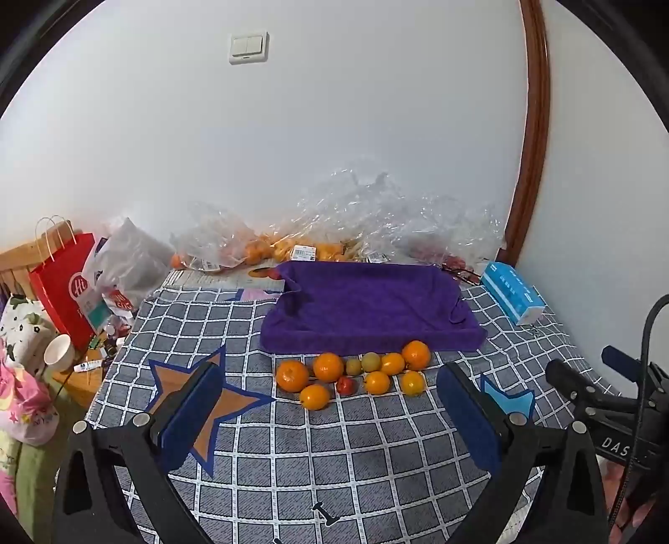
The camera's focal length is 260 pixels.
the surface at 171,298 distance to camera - 43 centimeters
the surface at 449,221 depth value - 48 centimeters
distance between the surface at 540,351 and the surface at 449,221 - 33 centimeters
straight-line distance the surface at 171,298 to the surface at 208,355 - 18 centimeters
